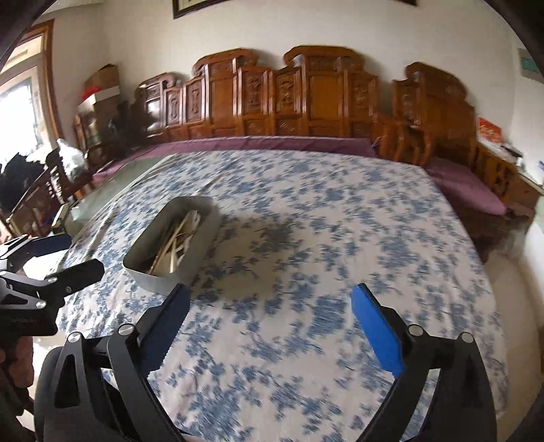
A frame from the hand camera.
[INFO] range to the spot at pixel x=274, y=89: 115cm
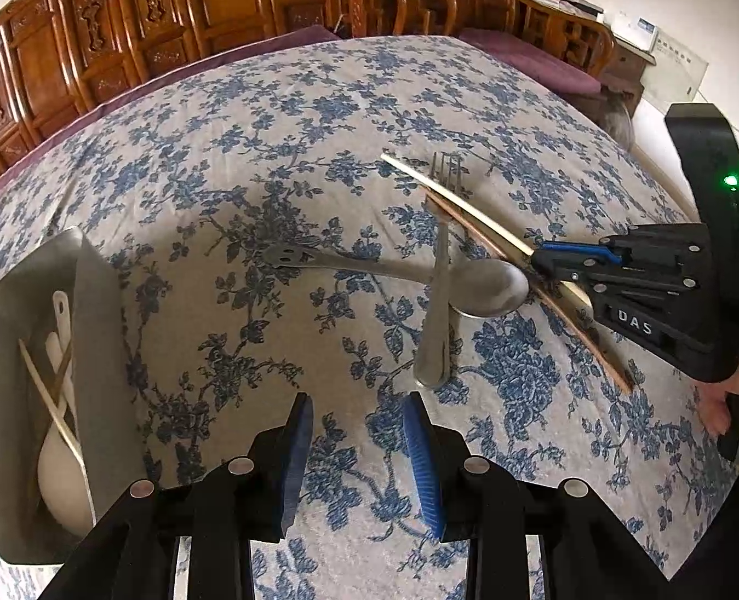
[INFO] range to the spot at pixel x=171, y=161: 28cm
